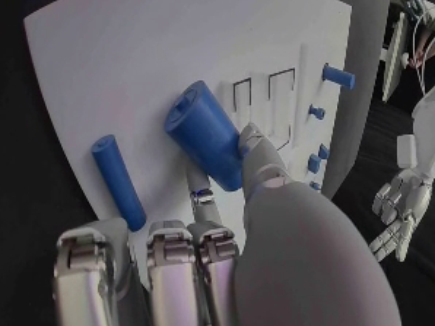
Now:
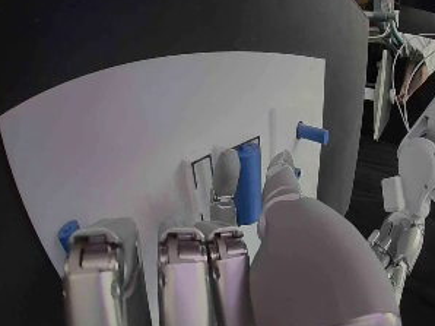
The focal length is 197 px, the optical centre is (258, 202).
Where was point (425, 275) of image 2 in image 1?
[422, 243]
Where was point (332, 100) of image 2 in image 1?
[353, 50]
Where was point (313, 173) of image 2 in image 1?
[331, 118]
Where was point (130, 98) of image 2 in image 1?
[170, 7]
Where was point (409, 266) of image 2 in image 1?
[416, 222]
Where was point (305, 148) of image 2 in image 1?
[329, 90]
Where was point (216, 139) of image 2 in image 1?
[252, 65]
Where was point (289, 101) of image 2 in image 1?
[318, 41]
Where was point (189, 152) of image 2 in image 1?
[227, 74]
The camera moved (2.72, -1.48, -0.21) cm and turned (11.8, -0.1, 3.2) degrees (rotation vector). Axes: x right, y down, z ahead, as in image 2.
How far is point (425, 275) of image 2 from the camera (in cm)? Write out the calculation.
In image 1: (422, 243)
Lens distortion: too large to triangulate
Estimated depth ≈ 84.4 cm
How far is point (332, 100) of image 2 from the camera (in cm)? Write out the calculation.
In image 1: (353, 50)
Lens distortion: too large to triangulate
Estimated depth ≈ 37.0 cm
